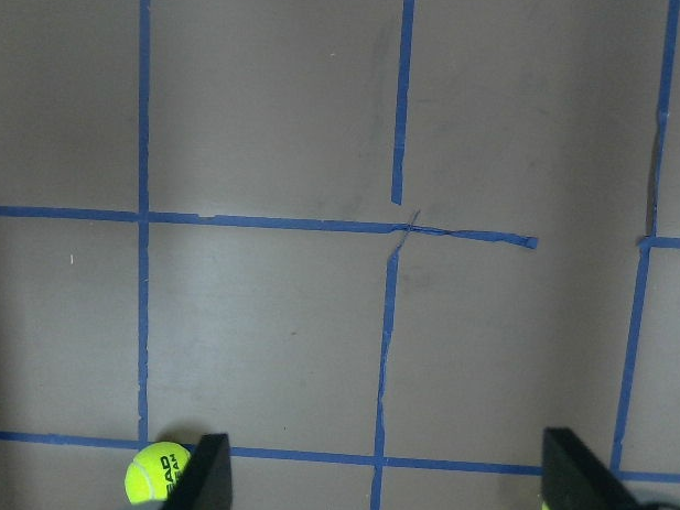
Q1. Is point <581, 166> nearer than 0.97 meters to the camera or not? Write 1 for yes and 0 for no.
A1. 1

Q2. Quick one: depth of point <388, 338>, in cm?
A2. Roughly 50.5 centimeters.

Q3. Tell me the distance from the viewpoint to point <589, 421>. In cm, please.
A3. Roughly 50.7 centimeters.

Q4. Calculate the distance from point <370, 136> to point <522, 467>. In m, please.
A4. Roughly 0.365 meters.

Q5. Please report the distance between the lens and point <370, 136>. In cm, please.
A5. Roughly 48.0 centimeters.

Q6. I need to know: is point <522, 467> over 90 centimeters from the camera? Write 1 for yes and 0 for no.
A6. 0

